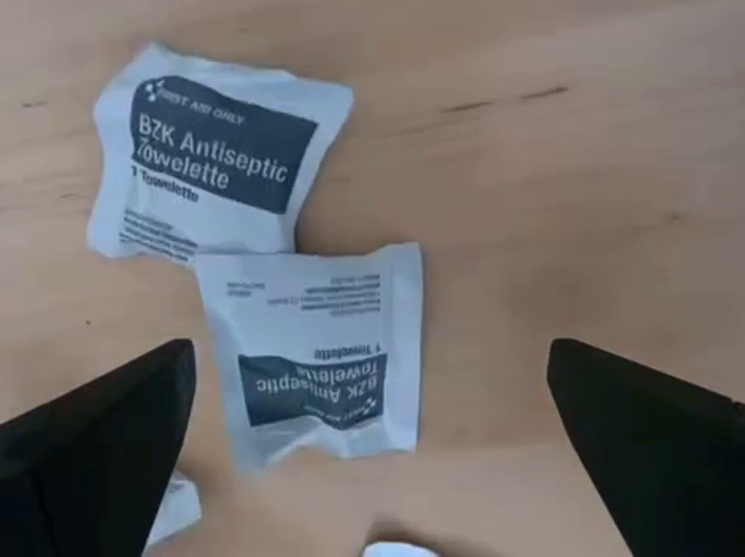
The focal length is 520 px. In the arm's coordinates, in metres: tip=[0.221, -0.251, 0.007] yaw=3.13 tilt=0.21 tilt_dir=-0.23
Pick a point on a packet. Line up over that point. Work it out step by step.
Packet: at (315, 318)
Spot straight below the gripper: (383, 348)
Gap right in the picture ≈ -0.015 m
Gap up in the picture ≈ 0.008 m
Picture right, in the arm's axes = (cos(yaw), sin(yaw)) = (cos(3.13), sin(3.13)) = (-1.000, 0.012)
Picture up, in the arm's axes = (-sin(yaw), cos(yaw)) = (-0.012, -1.000)
Move = gap right × picture right + gap up × picture up = -0.015 × (-1.000, 0.012) + 0.008 × (-0.012, -1.000) = (0.015, -0.008) m
Target = tip + move = (0.221, -0.251) + (0.015, -0.008) = (0.236, -0.259) m
Distance to move = √(0.015² + (-0.008)²) = 0.017 m
Lined up before moving (within 0.02 m)? 0.017 < 0.02, so yes
